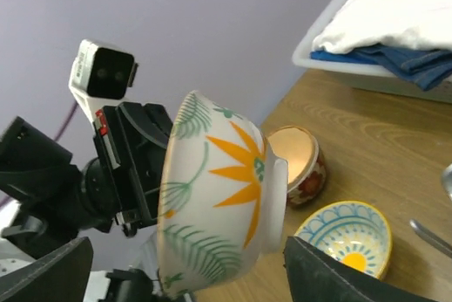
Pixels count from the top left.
- The distance from the gripper fingertips to the teal bowl near [350, 230] is what?
- Around 0.315 metres.
- How much space is there between your fingertips and the tan bowl near [294, 145]?
- Around 0.385 metres.
